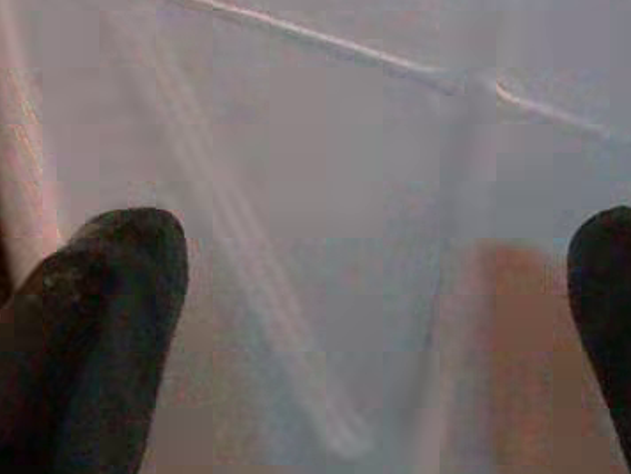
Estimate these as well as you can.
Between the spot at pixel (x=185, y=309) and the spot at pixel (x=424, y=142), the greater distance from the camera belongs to the spot at pixel (x=424, y=142).
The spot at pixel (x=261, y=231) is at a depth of 12.7 cm.
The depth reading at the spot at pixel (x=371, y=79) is 15.2 cm.
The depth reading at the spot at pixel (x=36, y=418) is 6.1 cm.
